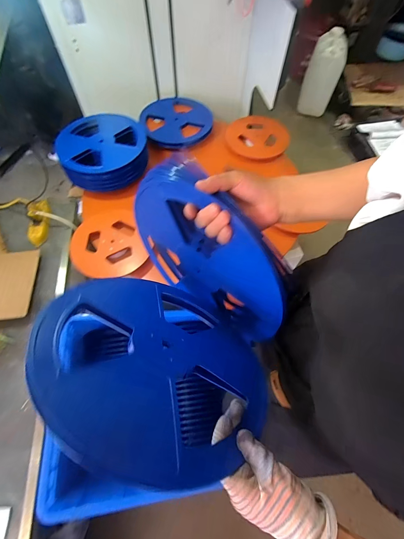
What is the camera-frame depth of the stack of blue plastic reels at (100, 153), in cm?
103.0
